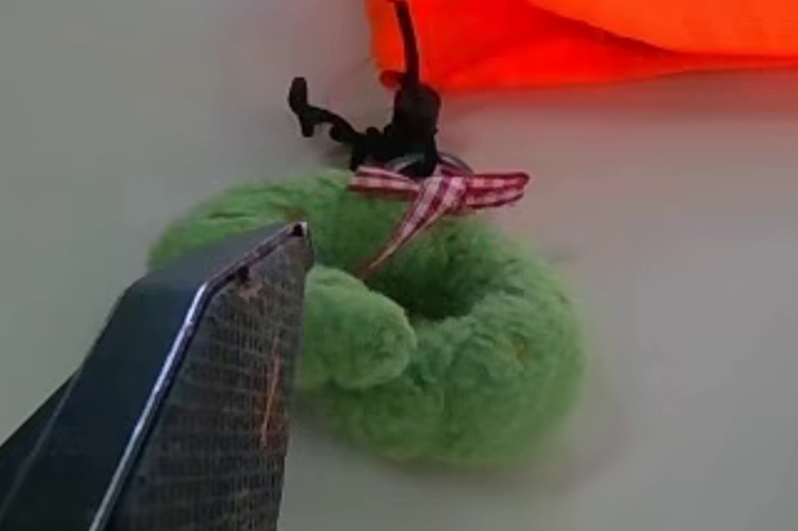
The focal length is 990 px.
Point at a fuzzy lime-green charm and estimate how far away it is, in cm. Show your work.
Position in the image: (442, 360)
Edges: (269, 185), (533, 450)
Size in the image = √((533 − 269)² + (450 − 185)²) = 374 px
True size ≈ 6.2 cm
Depth = focal length × true size ÷ size in the image = 990 × 6.2 ÷ 374 = 16.4 cm
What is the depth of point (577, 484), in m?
0.156
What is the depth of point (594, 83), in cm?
23.7
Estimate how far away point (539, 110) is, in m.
0.226
